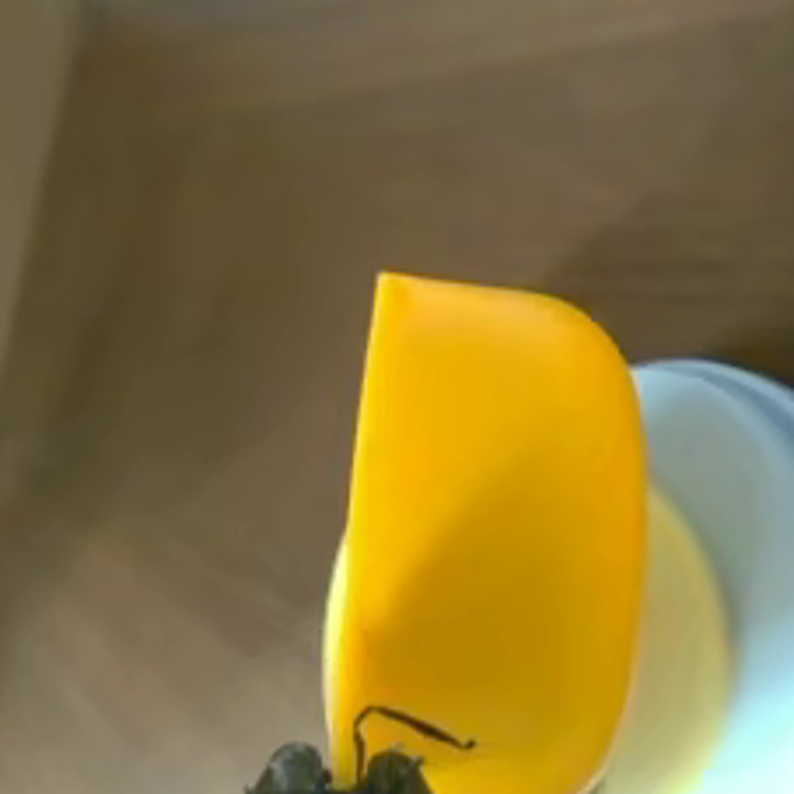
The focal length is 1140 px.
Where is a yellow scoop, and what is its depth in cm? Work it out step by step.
Pixel: (480, 638)
Edge pixels: (348, 534), (638, 577)
Span in pixels = √((638 − 348)² + (577 − 534)²) = 293 px
True span ≈ 2.9 cm
Depth = focal length × true span ÷ span in pixels = 1140 × 2.9 ÷ 293 = 11.3 cm
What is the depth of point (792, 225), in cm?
31.8
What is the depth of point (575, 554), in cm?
11.0
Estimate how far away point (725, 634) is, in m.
0.262
